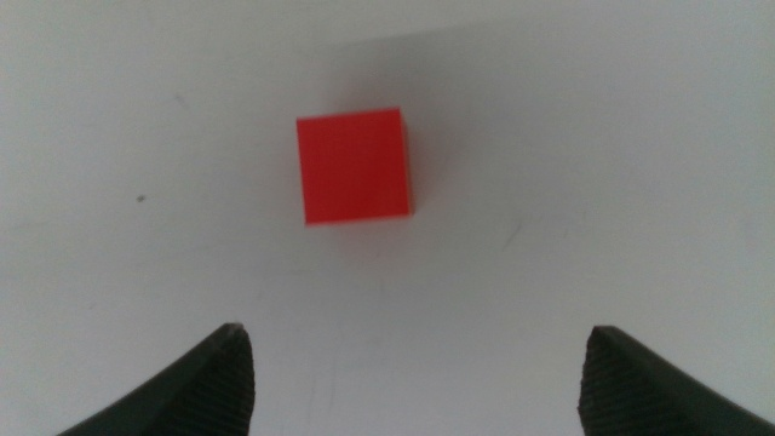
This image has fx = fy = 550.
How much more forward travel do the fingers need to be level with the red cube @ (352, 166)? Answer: 13 cm or so.
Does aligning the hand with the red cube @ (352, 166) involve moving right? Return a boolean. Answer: false
